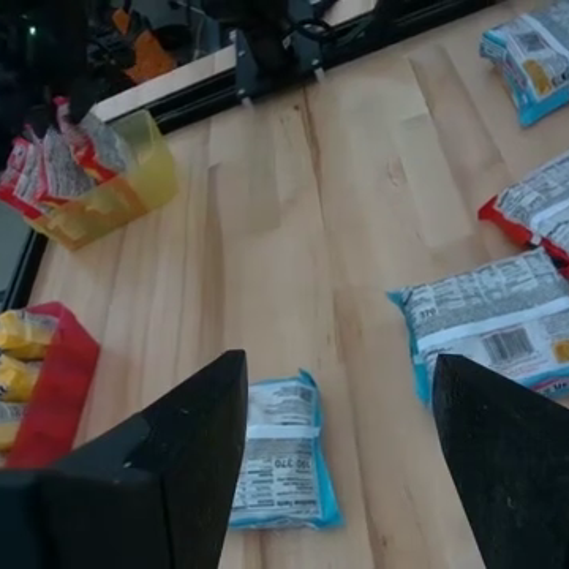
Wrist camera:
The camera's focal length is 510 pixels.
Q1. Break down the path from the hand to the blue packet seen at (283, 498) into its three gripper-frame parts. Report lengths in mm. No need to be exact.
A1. left 24, down 198 and forward 184

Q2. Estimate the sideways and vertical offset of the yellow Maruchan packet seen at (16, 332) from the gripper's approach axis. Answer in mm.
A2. left 264 and down 133

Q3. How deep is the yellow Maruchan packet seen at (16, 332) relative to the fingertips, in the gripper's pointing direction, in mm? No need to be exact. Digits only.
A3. 313

